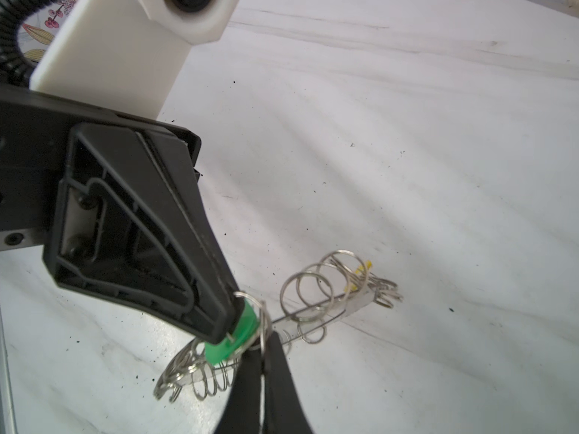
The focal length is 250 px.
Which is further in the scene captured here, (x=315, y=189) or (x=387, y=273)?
(x=315, y=189)

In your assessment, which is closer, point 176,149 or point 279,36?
point 176,149

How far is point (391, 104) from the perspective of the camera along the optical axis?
0.971ft

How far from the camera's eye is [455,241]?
23.9cm

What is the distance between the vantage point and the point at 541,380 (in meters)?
0.202

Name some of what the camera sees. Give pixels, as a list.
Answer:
- split ring (263, 322)

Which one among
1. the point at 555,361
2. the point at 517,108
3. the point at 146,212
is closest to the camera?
the point at 146,212

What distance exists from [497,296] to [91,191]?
0.279 metres

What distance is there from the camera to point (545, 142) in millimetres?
262

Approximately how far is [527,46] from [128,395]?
0.529 metres

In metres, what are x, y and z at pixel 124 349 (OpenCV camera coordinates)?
(-0.160, 0.120, 0.230)

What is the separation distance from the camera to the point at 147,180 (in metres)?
0.083

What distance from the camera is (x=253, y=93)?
0.326 m

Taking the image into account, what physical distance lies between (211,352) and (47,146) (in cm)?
8.5

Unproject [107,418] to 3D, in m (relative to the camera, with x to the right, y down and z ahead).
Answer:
(-0.162, 0.167, 0.212)

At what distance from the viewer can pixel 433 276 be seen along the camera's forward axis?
231mm

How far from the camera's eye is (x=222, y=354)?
8.3 centimetres

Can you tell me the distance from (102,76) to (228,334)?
0.343ft
